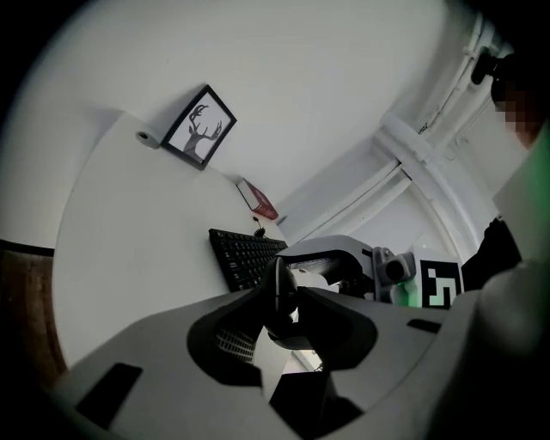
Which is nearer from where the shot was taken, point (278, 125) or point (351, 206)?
point (278, 125)

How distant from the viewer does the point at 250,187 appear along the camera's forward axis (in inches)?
23.98

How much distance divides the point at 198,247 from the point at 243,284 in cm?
9.4

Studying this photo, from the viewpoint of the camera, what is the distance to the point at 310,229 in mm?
1073

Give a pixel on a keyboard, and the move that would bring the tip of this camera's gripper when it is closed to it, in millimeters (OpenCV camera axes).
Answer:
(245, 255), offset (-70, 15, 137)

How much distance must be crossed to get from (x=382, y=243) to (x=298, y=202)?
93.3 cm

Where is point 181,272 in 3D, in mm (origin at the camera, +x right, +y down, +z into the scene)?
(-119, 65, 135)

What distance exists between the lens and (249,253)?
264 millimetres

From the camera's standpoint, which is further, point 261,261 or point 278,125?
point 278,125

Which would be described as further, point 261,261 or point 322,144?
point 322,144

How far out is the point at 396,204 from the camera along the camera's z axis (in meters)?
1.050

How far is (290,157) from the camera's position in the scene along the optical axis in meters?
0.685

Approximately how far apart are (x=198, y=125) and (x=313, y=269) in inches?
17.37

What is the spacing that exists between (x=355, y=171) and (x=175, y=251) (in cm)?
149.6

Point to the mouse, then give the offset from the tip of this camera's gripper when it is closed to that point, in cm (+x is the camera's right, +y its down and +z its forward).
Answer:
[279, 293], offset (-0.6, 0.1, -2.0)

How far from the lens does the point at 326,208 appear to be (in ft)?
3.990

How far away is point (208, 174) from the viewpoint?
1.304 feet

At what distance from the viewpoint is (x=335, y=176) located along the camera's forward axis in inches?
48.79

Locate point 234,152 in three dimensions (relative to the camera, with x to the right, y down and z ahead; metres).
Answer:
(-0.173, -0.277, 0.475)
